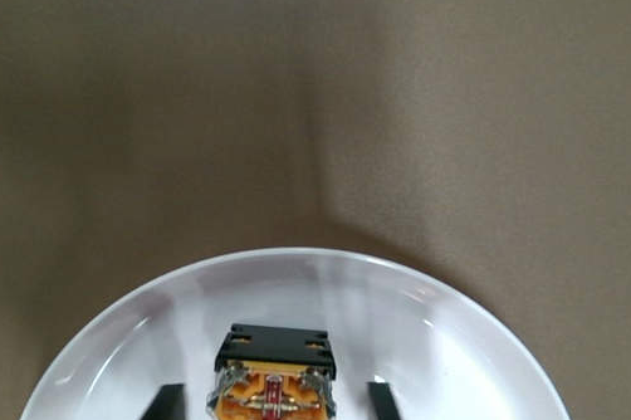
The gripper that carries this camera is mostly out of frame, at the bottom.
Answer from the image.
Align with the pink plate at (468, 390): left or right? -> It's right for the pink plate at (468, 390).
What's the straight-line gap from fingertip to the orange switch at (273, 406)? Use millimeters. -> The fingertips are 28mm from the orange switch at (273, 406).
